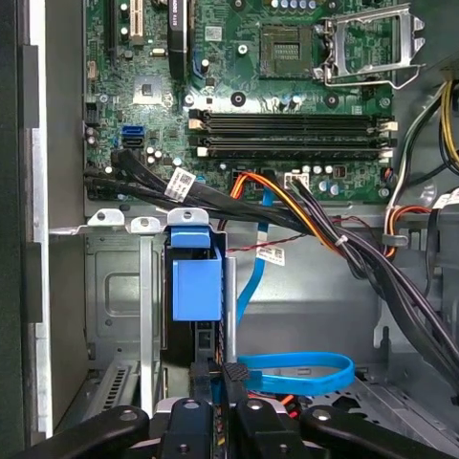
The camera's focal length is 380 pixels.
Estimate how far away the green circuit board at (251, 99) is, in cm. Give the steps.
True span: about 24.4 cm
Endpoints: (84, 97), (391, 102)
Span in pixels = sqrt((391 - 84)^2 + (102 - 97)^2) = 307 px
Distance = focal length * true span / span in pixels = 380 * 24.4 / 307 = 30.2 cm
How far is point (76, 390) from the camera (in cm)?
26.3
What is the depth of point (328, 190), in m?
0.303
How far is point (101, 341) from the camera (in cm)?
31.3
